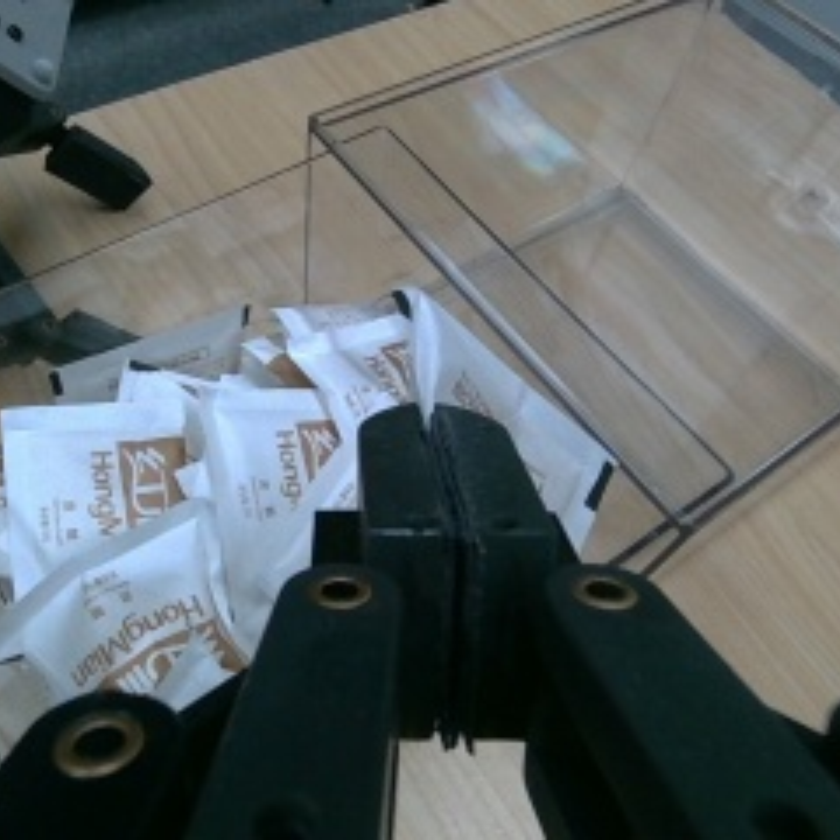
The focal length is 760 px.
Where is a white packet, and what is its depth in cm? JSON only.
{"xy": [96, 456], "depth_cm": 21.0}
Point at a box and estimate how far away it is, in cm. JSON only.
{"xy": [708, 222], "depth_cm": 35.2}
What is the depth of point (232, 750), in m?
0.054
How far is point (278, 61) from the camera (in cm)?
41.5
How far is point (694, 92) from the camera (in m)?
0.325
